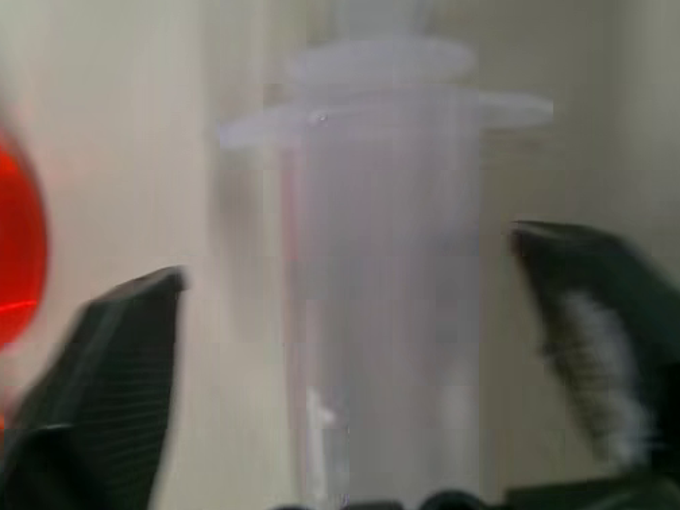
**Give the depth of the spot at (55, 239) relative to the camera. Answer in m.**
0.169m

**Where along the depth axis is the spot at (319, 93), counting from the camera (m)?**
0.088m

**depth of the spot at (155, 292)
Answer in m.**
0.089m

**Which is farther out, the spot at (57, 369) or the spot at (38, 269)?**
the spot at (38, 269)

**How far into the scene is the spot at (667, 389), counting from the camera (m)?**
0.067m

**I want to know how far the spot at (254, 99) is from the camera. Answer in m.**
0.129m

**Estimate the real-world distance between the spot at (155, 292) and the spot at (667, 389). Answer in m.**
0.074m

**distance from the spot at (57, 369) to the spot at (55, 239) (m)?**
0.120m

